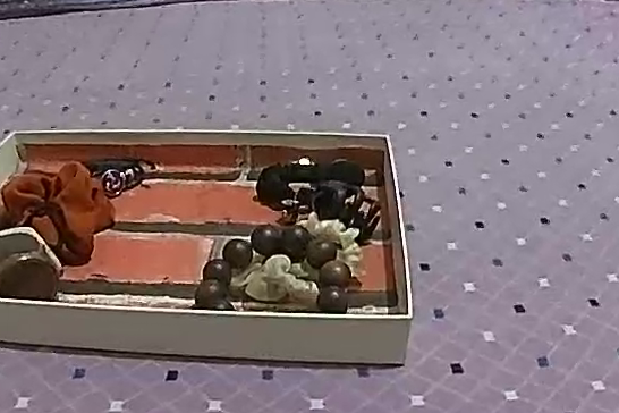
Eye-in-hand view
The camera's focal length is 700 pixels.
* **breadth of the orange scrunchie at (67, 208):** 5.7 cm
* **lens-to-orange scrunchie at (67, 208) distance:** 46.6 cm
